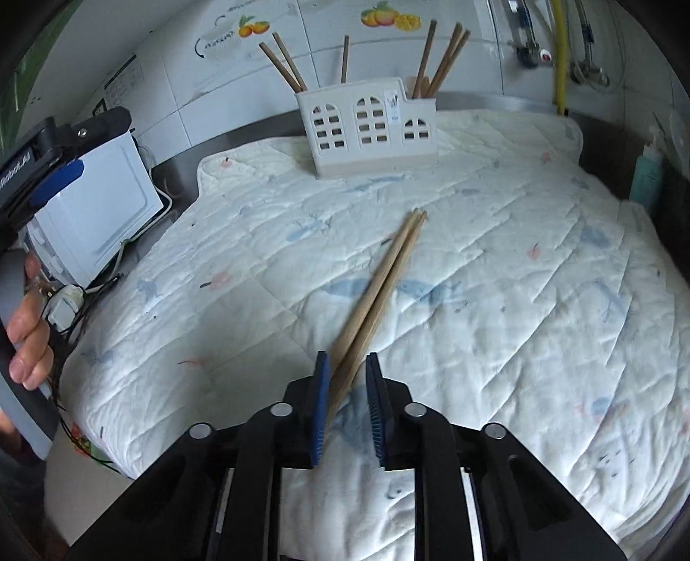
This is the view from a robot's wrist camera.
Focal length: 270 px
Work out how far the mat at (x=518, y=301) is from the camera's viewpoint. Give it in cm. Roughly 15.5 centimeters.
Guess how far point (x=224, y=191) is from the lens. Give it in cm. Roughly 46.3 centimeters.
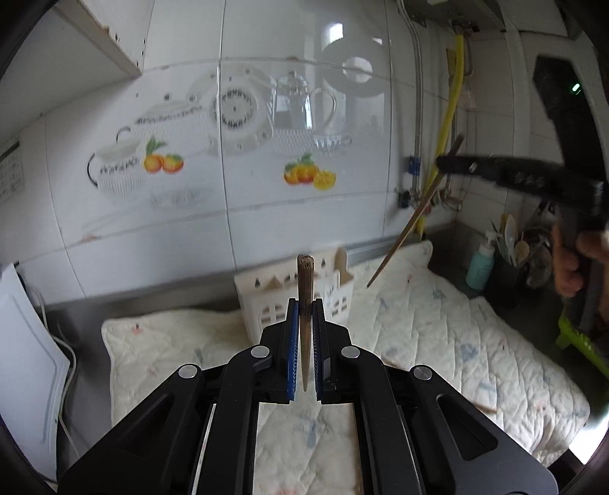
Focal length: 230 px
Work out how far point (x=278, y=416) is from the camera's viewpoint. Give it in cm. Roughly 26.4 centimeters.
Guess how far the quilted cloth at (x=438, y=328) is from the lens. Give it in cm. Roughly 40.3 centimeters.
